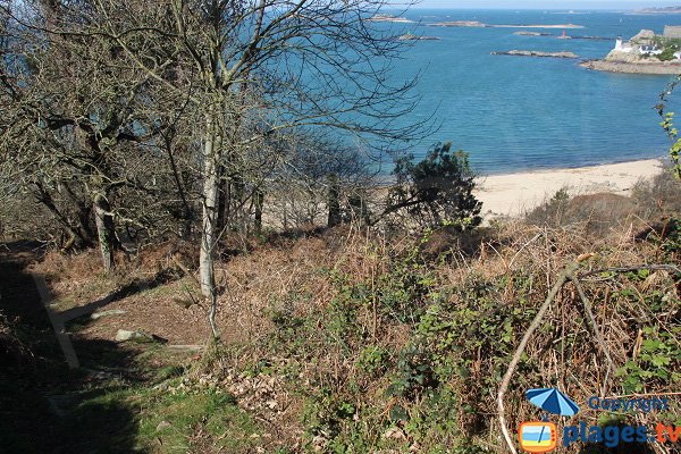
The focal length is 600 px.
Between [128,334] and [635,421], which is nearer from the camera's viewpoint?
[635,421]

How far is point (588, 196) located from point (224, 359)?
17033mm

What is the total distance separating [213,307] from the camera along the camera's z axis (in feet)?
22.0

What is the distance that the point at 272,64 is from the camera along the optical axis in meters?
12.3

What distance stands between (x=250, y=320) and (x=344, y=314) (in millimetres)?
1368

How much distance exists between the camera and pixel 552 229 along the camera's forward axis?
207 inches

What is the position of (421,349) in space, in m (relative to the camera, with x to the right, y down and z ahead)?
(0.69, 1.04, 5.09)

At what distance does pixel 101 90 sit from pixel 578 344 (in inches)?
376

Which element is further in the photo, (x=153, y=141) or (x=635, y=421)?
(x=153, y=141)

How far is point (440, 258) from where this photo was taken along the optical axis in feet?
20.5

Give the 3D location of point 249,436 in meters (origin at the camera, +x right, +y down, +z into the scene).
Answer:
(-0.81, 1.85, 5.30)

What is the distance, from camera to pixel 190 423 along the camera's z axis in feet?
18.0

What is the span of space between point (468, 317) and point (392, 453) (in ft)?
4.11

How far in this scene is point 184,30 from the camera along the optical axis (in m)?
9.39

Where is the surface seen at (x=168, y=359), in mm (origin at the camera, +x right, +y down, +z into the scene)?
(-2363, 1817, 8227)

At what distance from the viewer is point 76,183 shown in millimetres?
13859

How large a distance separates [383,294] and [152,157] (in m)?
8.45

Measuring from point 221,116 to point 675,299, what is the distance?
272 inches

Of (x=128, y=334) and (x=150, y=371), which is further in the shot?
(x=128, y=334)

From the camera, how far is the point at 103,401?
20.3 feet

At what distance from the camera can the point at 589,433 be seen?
4098mm

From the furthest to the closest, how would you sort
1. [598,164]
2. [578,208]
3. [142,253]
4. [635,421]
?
[598,164]
[578,208]
[142,253]
[635,421]

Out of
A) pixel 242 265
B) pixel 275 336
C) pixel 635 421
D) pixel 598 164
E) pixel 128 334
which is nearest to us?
pixel 635 421
